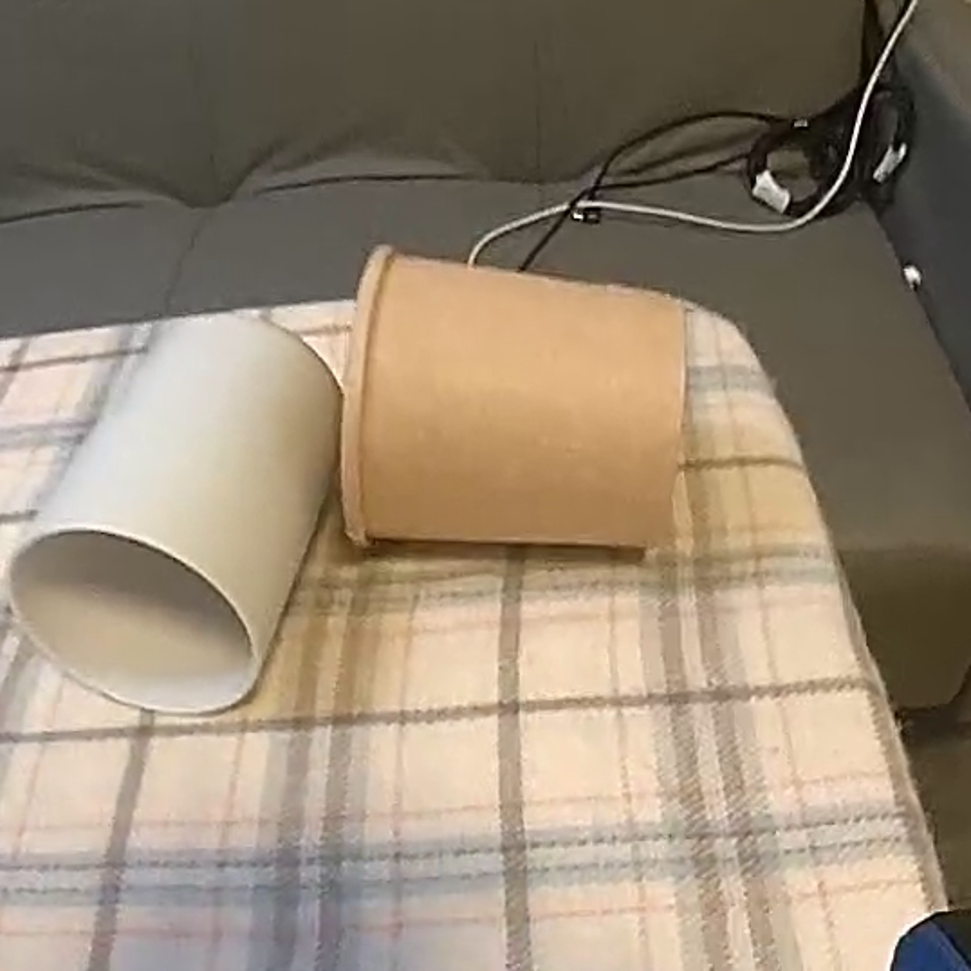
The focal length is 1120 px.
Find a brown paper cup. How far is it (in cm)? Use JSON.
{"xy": [508, 406], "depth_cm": 28.4}
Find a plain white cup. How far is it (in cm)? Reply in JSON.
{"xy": [177, 495], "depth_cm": 26.5}
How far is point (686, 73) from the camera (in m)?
0.856
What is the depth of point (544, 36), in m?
0.846
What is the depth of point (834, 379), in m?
0.714
